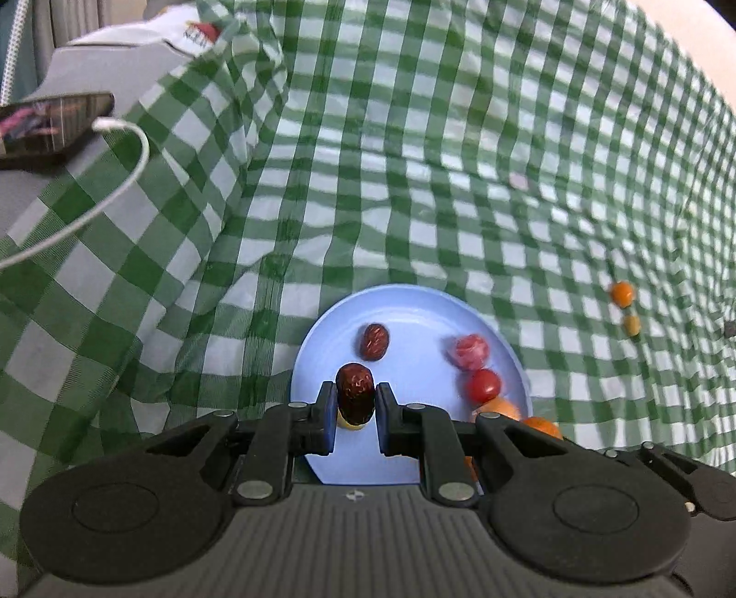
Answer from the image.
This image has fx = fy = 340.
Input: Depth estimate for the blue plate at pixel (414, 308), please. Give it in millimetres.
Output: 297 mm.
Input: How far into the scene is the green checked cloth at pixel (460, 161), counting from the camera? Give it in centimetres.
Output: 47 cm.
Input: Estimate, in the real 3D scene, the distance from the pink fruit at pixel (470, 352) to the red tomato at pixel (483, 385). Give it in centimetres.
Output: 3 cm.
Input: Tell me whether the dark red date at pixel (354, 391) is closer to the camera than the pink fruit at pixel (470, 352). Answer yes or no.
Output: Yes.
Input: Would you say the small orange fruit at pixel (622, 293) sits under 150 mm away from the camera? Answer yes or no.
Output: No.
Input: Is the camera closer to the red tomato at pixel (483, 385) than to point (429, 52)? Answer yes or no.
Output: Yes.
